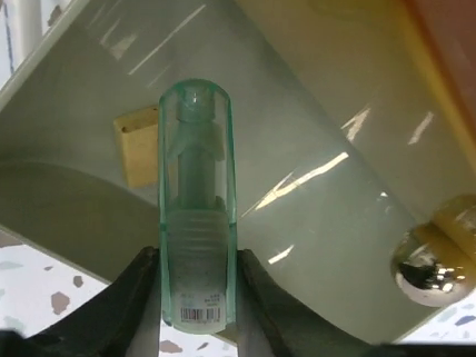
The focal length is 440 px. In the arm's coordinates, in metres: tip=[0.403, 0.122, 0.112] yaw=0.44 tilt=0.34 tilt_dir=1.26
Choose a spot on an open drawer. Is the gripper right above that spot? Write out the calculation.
Open drawer: pixel (60, 151)
Where the gripper would land: (198, 255)
Error right in the image ≈ -0.044 m
Error up in the image ≈ 0.012 m
Image right, in the arm's axes = (cos(yaw), sin(yaw)) = (cos(0.44), sin(0.44)) = (0.905, 0.426)
Image up, in the arm's axes = (-sin(yaw), cos(yaw)) = (-0.426, 0.905)
Move = error right × image right + error up × image up = -0.044 × (0.905, 0.426) + 0.012 × (-0.426, 0.905) = (-0.045, -0.008) m
Target = tip + move = (0.403, 0.122) + (-0.045, -0.008) = (0.358, 0.114) m
Distance to move = √((-0.045)² + (-0.008)²) = 0.046 m
Lined up (within 0.02 m)? 0.046 ≥ 0.02, so no
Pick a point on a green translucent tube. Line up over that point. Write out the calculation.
Green translucent tube: pixel (196, 207)
Where the gripper would land: (198, 255)
Error right in the image ≈ -0.002 m
Error up in the image ≈ 0.028 m
Image right, in the arm's axes = (cos(yaw), sin(yaw)) = (cos(0.44), sin(0.44)) = (0.905, 0.426)
Image up, in the arm's axes = (-sin(yaw), cos(yaw)) = (-0.426, 0.905)
Move = error right × image right + error up × image up = -0.002 × (0.905, 0.426) + 0.028 × (-0.426, 0.905) = (-0.014, 0.024) m
Target = tip + move = (0.403, 0.122) + (-0.014, 0.024) = (0.389, 0.146) m
Distance to move = √((-0.014)² + 0.024²) = 0.028 m
Already lined up (within 0.02 m)? 0.028 ≥ 0.02, so no
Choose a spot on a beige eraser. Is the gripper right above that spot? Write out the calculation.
Beige eraser: pixel (135, 147)
Where the gripper would land: (198, 255)
Error right in the image ≈ -0.014 m
Error up in the image ≈ 0.013 m
Image right, in the arm's axes = (cos(yaw), sin(yaw)) = (cos(0.44), sin(0.44)) = (0.905, 0.426)
Image up, in the arm's axes = (-sin(yaw), cos(yaw)) = (-0.426, 0.905)
Move = error right × image right + error up × image up = -0.014 × (0.905, 0.426) + 0.013 × (-0.426, 0.905) = (-0.018, 0.006) m
Target = tip + move = (0.403, 0.122) + (-0.018, 0.006) = (0.385, 0.128) m
Distance to move = √((-0.018)² + 0.006²) = 0.019 m
Lined up (within 0.02 m)? 0.019 < 0.02, so yes
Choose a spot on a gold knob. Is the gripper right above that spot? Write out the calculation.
Gold knob: pixel (444, 257)
Where the gripper would land: (198, 255)
Error right in the image ≈ 0.058 m
Error up in the image ≈ 0.022 m
Image right, in the arm's axes = (cos(yaw), sin(yaw)) = (cos(0.44), sin(0.44)) = (0.905, 0.426)
Image up, in the arm's axes = (-sin(yaw), cos(yaw)) = (-0.426, 0.905)
Move = error right × image right + error up × image up = 0.058 × (0.905, 0.426) + 0.022 × (-0.426, 0.905) = (0.043, 0.045) m
Target = tip + move = (0.403, 0.122) + (0.043, 0.045) = (0.446, 0.167) m
Distance to move = √(0.043² + 0.045²) = 0.062 m
Lined up (within 0.02 m)? 0.062 ≥ 0.02, so no
